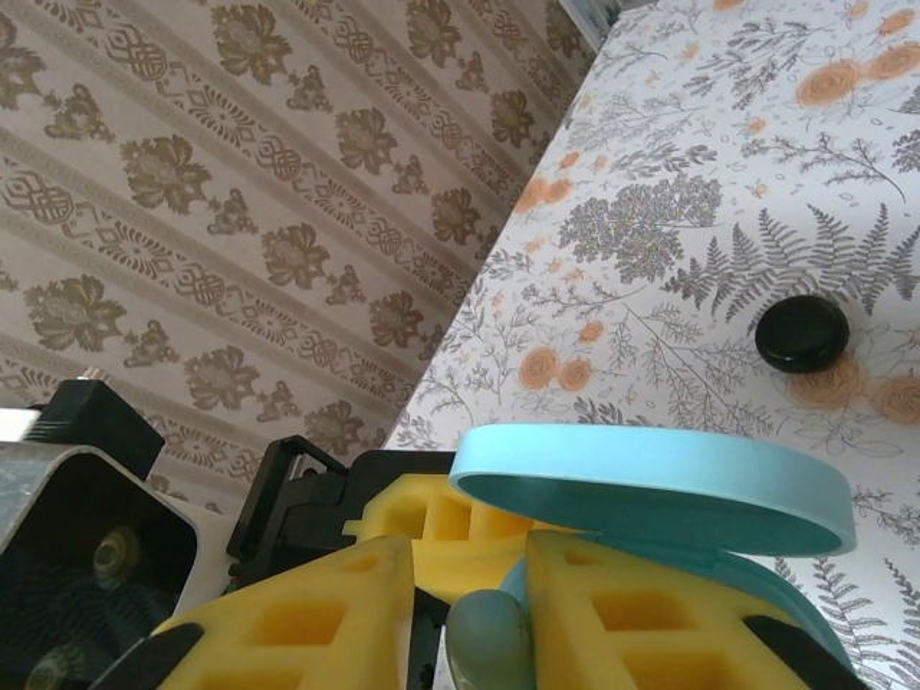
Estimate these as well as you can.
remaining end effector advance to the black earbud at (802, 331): 227 millimeters.
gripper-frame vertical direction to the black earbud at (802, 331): Down.
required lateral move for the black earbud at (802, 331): Right.
